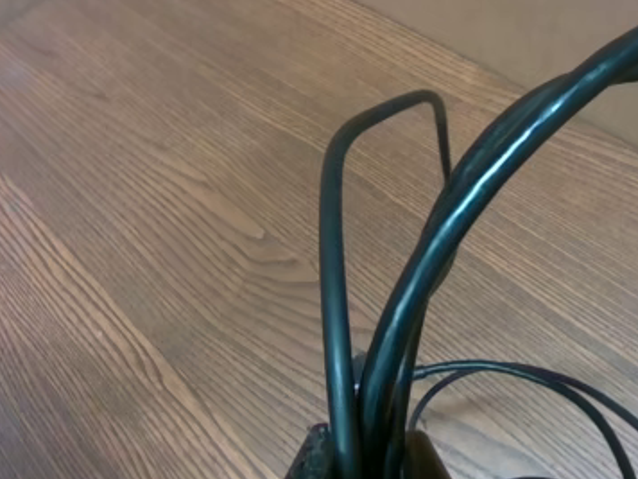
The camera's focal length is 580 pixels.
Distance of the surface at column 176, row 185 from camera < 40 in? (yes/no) Yes.
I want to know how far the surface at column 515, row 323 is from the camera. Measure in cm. 39.9
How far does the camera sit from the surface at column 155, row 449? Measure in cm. 41.2
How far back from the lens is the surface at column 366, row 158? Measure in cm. 50.7
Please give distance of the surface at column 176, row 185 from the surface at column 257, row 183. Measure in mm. 75
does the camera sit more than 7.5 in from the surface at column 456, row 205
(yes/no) No.
